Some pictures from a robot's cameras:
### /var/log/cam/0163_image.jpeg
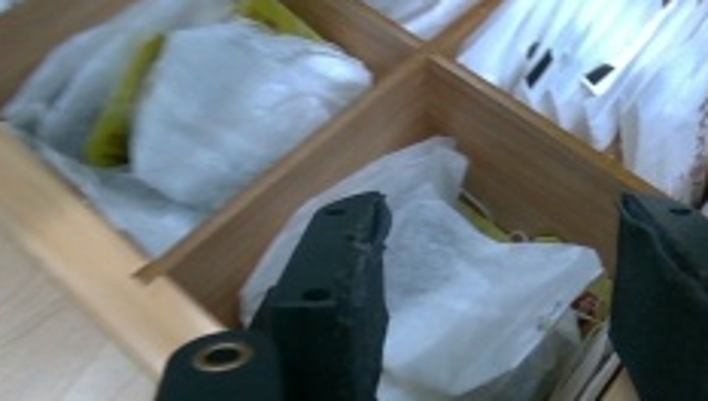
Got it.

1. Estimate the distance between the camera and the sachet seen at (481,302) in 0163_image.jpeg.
0.121 metres
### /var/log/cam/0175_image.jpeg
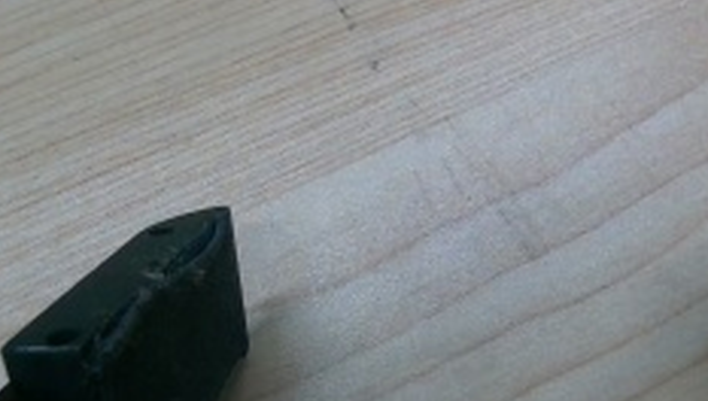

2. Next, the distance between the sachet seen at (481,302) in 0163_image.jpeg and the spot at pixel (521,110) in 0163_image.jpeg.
0.038 metres
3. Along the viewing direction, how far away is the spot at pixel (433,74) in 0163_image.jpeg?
0.139 metres
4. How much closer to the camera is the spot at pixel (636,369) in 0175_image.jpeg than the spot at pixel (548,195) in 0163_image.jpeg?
0.041 metres
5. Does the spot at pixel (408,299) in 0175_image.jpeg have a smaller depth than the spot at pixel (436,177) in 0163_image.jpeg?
yes
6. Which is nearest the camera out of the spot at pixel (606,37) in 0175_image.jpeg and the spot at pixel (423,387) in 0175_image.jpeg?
the spot at pixel (423,387) in 0175_image.jpeg
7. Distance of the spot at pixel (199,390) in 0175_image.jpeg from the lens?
0.081 metres
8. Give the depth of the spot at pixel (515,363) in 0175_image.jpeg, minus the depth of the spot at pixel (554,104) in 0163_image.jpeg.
-0.037 metres
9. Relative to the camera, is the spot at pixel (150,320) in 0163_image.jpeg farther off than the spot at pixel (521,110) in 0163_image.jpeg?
no
